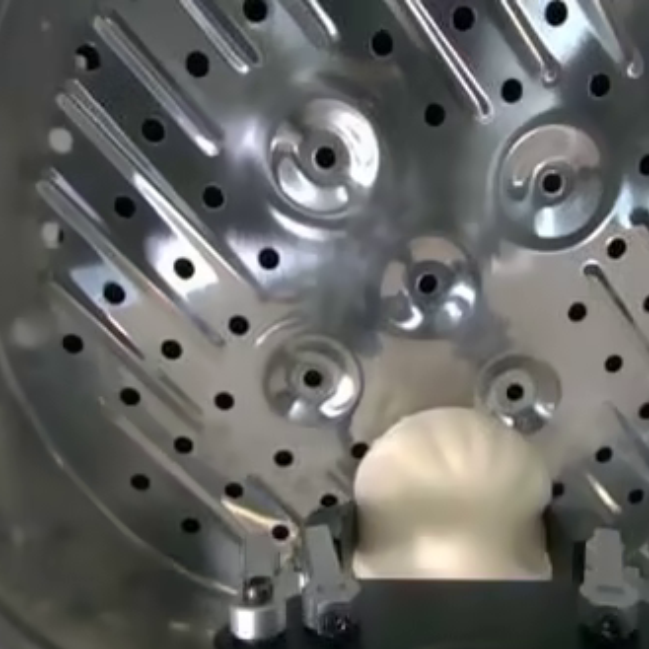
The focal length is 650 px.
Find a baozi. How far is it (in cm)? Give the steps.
Pixel: (450, 488)
Edge pixels: (354, 493), (549, 493)
Size in pixels = 549 − 354 = 195 px
True size ≈ 6.9 cm
Distance from the camera = focal length × true size / size in pixels = 650 × 6.9 / 195 = 23.0 cm
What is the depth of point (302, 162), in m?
0.199
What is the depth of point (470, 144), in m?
0.202
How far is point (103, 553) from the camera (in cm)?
22.0
